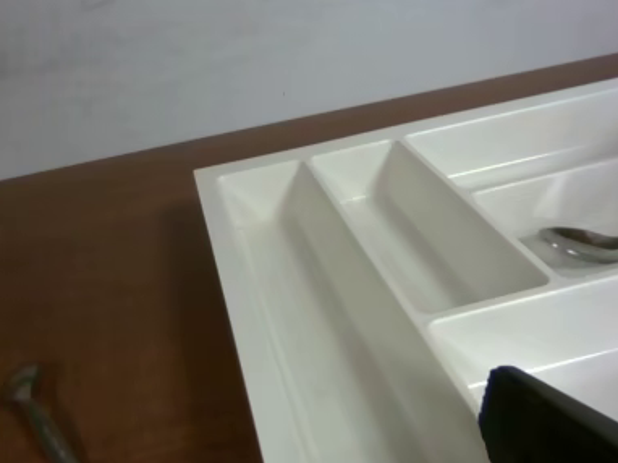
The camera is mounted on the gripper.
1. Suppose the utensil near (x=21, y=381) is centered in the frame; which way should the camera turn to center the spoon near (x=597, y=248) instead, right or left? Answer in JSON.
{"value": "right"}
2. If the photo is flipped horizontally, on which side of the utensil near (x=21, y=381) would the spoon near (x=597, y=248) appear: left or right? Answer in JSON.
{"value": "left"}
